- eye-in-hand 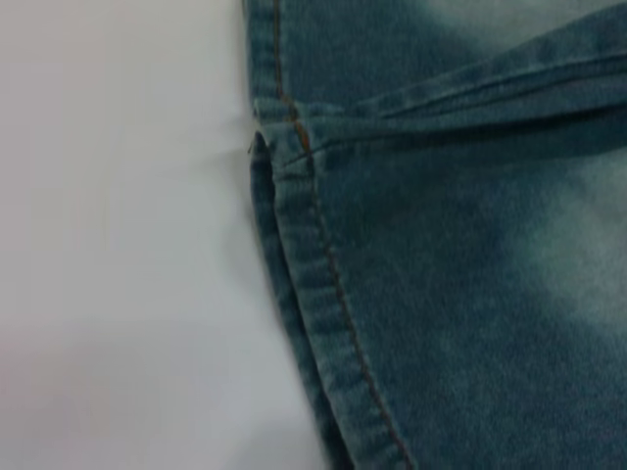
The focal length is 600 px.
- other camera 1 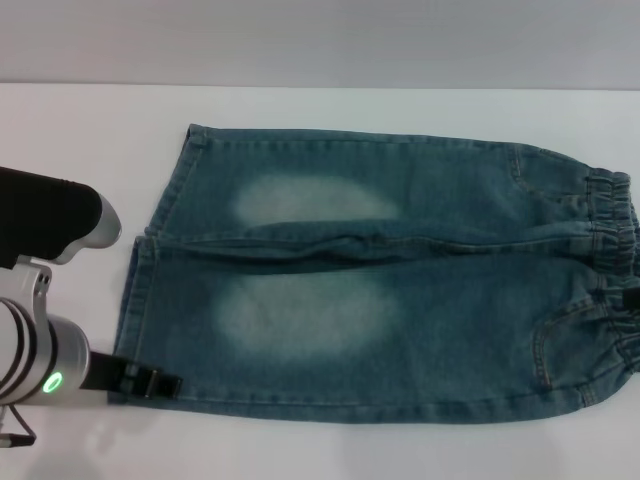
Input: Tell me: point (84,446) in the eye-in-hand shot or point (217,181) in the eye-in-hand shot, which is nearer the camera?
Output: point (84,446) in the eye-in-hand shot
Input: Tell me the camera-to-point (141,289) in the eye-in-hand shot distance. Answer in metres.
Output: 0.196 meters
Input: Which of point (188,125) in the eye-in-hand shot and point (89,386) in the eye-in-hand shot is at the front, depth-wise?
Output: point (89,386) in the eye-in-hand shot
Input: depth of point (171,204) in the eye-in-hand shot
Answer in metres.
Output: 0.208 meters
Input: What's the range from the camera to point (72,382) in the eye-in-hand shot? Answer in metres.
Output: 0.186 meters
